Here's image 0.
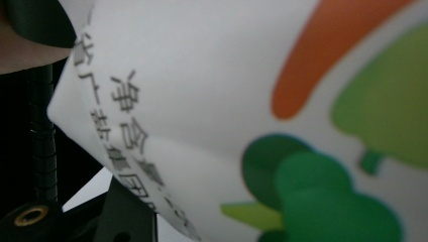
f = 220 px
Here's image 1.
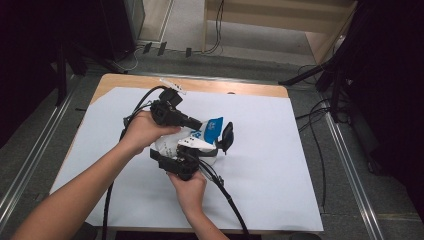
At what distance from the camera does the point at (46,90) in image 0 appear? 11.9 cm
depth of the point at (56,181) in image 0 12.5 cm
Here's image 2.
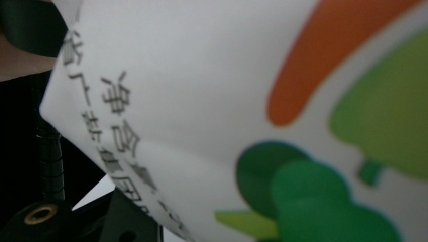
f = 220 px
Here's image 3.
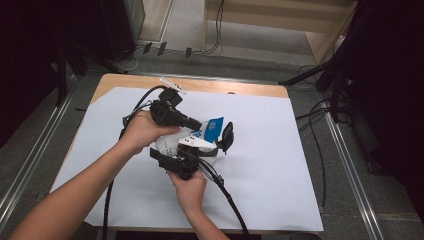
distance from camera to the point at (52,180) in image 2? 12.9 cm
